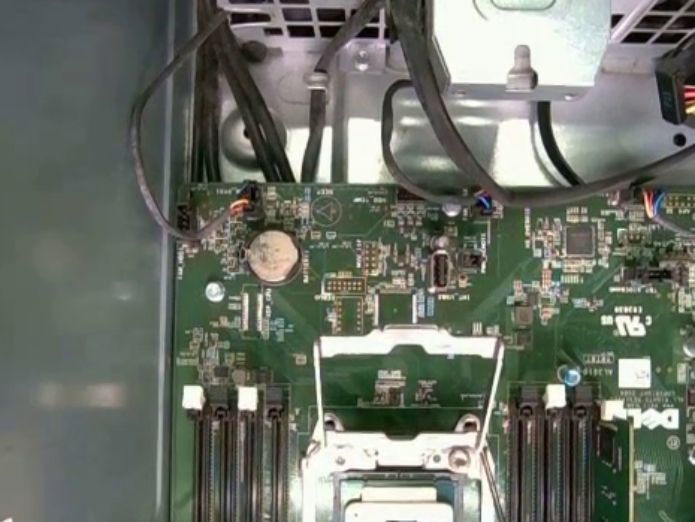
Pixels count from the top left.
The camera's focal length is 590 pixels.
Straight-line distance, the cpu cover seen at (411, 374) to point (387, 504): 2.0 inches.
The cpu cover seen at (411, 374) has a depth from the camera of 9.2 inches.
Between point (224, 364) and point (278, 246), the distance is 2.0 inches.
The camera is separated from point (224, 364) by 9.3 inches.
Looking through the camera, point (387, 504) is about 8.7 inches away.
